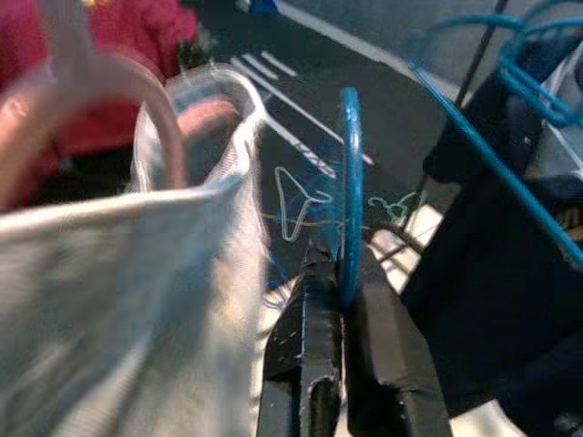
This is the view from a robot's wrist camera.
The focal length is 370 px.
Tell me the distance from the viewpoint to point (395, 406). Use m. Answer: 0.060m.
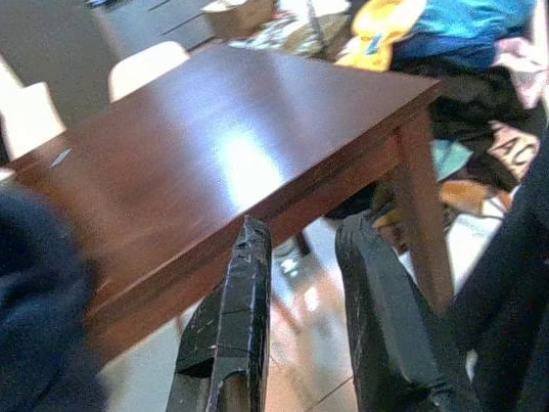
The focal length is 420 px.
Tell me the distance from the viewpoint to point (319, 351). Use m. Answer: 1.026m.
